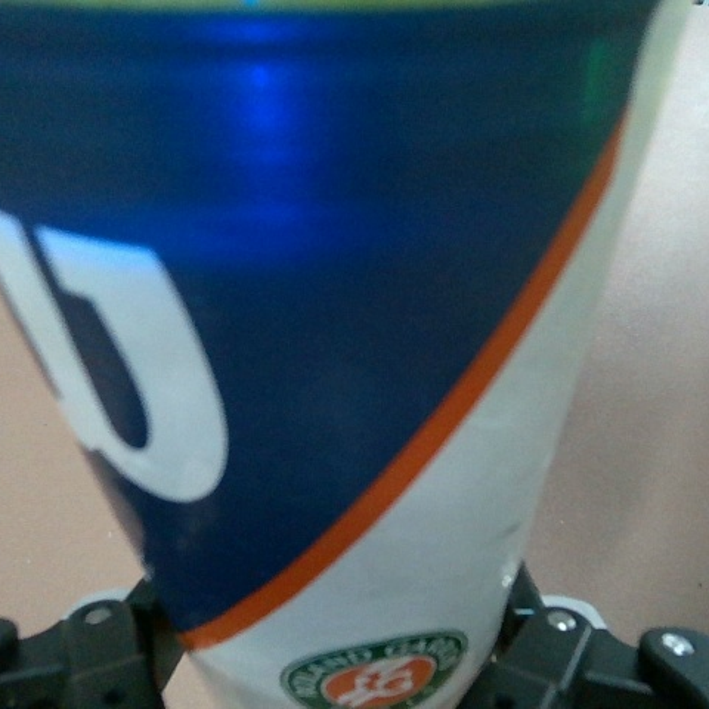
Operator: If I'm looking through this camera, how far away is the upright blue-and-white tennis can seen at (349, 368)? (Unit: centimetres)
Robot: 6.6 centimeters
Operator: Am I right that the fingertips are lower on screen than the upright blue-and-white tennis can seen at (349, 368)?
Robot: Yes
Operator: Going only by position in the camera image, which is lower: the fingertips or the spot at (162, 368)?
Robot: The fingertips
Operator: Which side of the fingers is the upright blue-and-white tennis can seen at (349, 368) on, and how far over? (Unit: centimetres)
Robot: Right by 0.7 centimeters
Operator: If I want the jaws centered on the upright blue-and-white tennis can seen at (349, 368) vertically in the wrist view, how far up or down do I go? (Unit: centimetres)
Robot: Up by 7.0 centimeters
